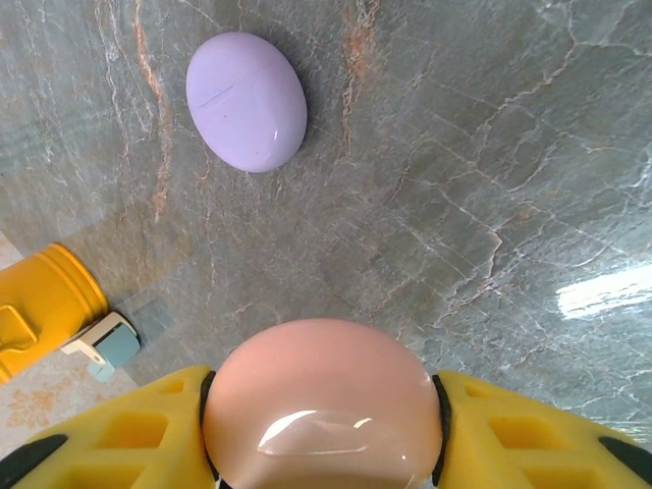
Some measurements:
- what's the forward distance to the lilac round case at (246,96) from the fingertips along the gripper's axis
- approximately 70 millimeters
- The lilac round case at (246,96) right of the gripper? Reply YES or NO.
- NO
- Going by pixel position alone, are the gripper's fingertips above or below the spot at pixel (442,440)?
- above
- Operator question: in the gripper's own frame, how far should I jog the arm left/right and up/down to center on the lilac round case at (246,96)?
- 28 millimeters left, 58 millimeters up
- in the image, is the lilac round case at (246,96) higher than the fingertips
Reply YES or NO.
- YES
